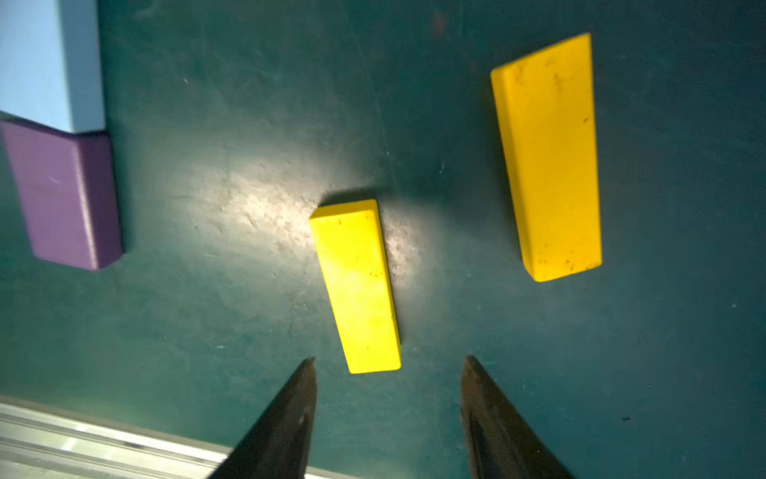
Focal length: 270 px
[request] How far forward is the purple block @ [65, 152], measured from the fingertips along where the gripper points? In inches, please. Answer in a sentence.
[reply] Looking down the gripper's axis, the fingertips are behind the purple block @ [65, 152] by 1.8 in.
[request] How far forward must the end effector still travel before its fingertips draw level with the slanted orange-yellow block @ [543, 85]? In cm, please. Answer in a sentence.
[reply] The approach depth from the fingertips to the slanted orange-yellow block @ [543, 85] is about 4.6 cm.
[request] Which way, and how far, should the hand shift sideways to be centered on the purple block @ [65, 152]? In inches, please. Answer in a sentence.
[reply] The sideways correction needed to align the end effector with the purple block @ [65, 152] is 5.1 in to the left.
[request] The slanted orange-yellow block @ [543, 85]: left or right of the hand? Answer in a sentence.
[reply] The slanted orange-yellow block @ [543, 85] lies to the gripper's right.
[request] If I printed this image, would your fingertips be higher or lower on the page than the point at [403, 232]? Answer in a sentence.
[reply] In the image, the fingertips appear lower than the point at [403, 232].
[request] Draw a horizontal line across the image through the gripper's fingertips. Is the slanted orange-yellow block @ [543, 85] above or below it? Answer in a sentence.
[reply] In the image, the slanted orange-yellow block @ [543, 85] is above the gripper's fingertips.
